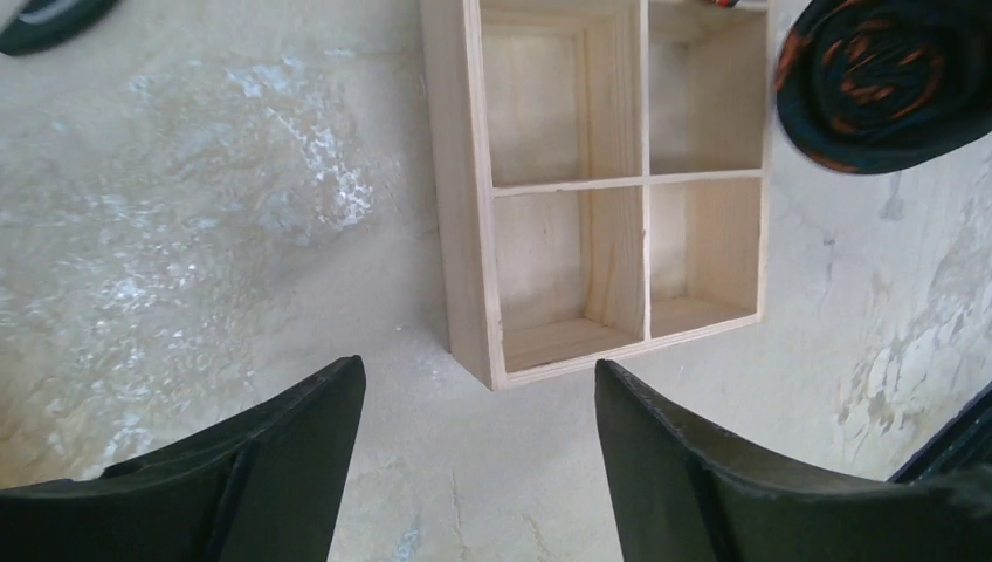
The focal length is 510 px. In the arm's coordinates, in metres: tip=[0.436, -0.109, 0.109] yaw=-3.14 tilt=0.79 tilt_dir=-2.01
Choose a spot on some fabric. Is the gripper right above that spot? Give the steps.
Fabric: at (883, 84)
Where the gripper would land: (401, 306)
Gap right in the image: about 0.141 m
Gap up in the image: about 0.090 m
Image right, in the arm's axes = (cos(yaw), sin(yaw)) = (cos(-3.14), sin(-3.14)) = (-1.000, -0.002)
Image up, in the arm's axes = (-sin(yaw), cos(yaw)) = (0.002, -1.000)
Move = gap right * image right + gap up * image up = 0.141 * (-1.000, -0.002) + 0.090 * (0.002, -1.000) = (-0.141, -0.090) m
New position = tip + move = (0.436, -0.109) + (-0.141, -0.090) = (0.295, -0.199) m
Distance to move = sqrt((-0.141)^2 + (-0.090)^2) = 0.167 m
Lined up (within 0.02 m)? 0.167 >= 0.02, so no
